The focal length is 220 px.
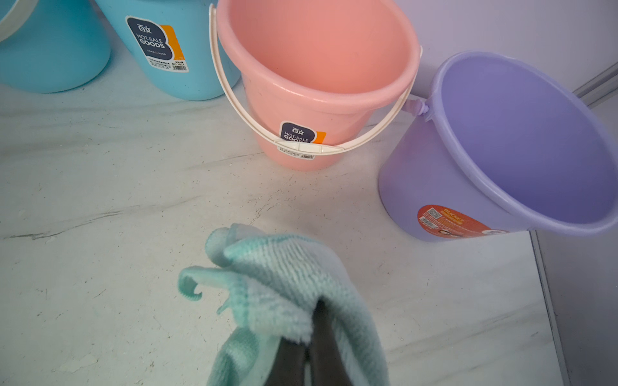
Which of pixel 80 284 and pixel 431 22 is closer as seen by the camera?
pixel 80 284

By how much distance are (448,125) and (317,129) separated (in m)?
0.126

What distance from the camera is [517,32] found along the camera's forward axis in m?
0.373

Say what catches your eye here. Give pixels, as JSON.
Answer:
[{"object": "mint-green cloth", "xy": [284, 267]}]

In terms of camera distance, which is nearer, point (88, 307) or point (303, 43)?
point (88, 307)

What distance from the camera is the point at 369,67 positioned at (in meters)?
0.305

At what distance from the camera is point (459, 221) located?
24.6 cm

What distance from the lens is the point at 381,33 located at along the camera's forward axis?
10.93 inches

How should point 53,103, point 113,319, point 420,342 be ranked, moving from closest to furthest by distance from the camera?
point 113,319
point 420,342
point 53,103

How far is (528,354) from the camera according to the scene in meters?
0.312

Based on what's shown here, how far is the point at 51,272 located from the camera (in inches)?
10.32

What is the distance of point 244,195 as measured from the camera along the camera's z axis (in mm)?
338

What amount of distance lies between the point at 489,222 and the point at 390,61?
0.663 feet

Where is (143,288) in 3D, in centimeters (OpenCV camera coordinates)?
(-20.3, 11.6, 27.1)

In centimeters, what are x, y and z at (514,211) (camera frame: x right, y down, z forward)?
(17.6, 1.7, 18.2)

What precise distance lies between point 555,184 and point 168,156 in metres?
0.533

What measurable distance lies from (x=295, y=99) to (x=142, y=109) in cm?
32.9

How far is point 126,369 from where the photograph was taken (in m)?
0.240
